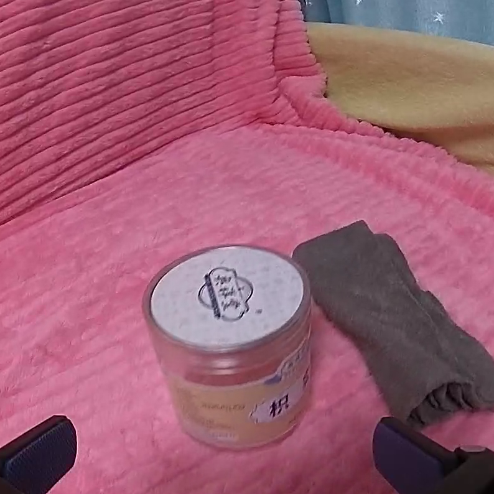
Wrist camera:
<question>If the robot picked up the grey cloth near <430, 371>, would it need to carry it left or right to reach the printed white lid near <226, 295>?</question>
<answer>left</answer>
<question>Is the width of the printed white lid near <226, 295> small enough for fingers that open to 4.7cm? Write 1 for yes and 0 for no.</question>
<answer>0</answer>
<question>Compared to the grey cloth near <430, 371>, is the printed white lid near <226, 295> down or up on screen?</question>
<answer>up</answer>
